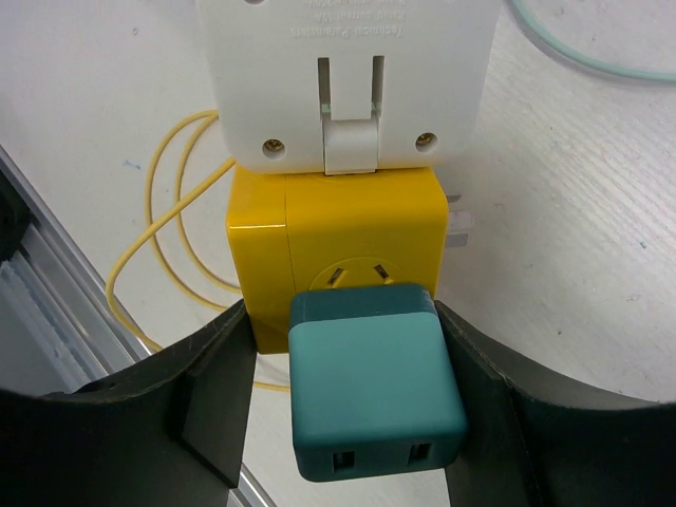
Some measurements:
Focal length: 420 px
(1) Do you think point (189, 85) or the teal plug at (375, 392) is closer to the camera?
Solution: The teal plug at (375, 392).
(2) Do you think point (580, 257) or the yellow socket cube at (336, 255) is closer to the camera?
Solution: The yellow socket cube at (336, 255).
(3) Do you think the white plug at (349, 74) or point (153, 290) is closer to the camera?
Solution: The white plug at (349, 74).
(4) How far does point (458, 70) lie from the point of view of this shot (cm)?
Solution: Around 9 centimeters.
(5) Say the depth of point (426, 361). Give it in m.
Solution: Around 0.10 meters.
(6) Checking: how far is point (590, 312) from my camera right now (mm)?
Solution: Around 175 millimeters.
